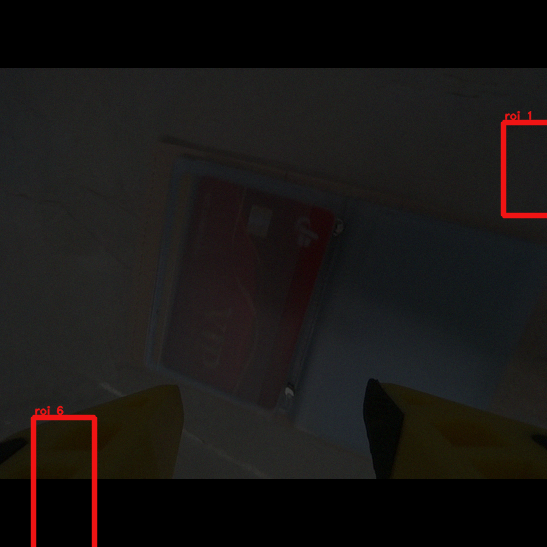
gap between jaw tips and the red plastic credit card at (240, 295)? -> 52 mm
